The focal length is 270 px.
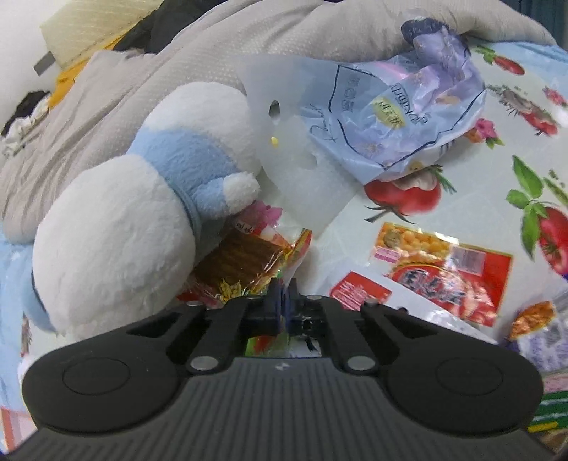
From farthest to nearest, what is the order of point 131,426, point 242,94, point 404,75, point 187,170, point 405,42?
point 405,42 > point 404,75 > point 242,94 > point 187,170 > point 131,426

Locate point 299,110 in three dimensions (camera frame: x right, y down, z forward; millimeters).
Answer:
(13, -95, 209)

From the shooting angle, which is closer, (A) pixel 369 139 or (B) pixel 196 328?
(B) pixel 196 328

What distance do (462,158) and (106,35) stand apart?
1.640 metres

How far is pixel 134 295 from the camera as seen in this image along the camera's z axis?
12.6 cm

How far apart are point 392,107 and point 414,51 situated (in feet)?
0.457

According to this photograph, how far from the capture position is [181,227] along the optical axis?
15.0cm

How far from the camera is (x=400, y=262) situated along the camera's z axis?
0.517 feet

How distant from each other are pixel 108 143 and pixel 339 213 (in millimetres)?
252

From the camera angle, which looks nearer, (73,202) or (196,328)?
(196,328)

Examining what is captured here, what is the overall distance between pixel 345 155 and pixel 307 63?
93 millimetres

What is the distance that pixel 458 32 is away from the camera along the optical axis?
30.1 cm

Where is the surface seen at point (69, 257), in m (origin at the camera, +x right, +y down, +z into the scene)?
(-0.119, 0.019, 0.111)

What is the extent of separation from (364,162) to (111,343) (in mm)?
190

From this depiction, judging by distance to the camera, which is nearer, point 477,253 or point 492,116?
point 477,253

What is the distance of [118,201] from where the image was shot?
0.126m

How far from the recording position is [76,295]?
0.360ft

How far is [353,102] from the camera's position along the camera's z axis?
0.226 metres

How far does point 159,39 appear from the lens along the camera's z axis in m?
0.428

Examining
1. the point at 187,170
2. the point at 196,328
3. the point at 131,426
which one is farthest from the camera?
the point at 187,170

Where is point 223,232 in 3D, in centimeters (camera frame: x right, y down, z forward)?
(-4.6, 0.7, 20.3)

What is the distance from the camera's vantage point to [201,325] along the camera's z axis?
8.6cm

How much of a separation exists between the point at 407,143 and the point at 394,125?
26 mm
